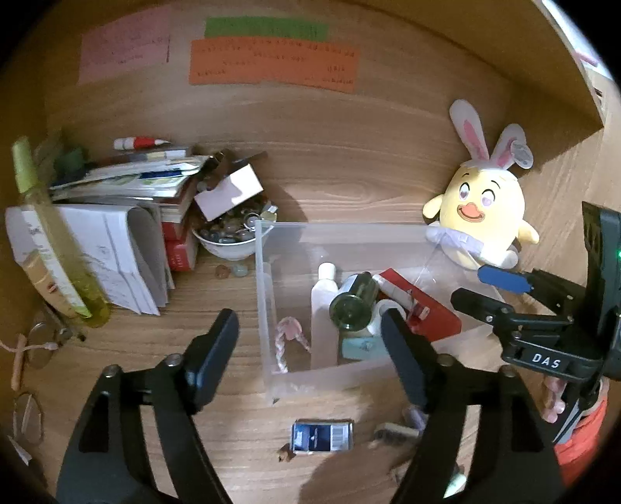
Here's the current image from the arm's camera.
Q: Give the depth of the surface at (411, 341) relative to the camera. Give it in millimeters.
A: About 85 mm.
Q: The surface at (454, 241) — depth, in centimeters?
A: About 30.1 cm.
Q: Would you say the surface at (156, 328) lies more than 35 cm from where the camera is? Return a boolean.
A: False
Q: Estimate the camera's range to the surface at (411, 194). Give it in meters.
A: About 0.388 m.
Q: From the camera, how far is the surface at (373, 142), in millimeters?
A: About 313 mm.
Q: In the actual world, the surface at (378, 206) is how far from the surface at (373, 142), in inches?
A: About 4.5 in.
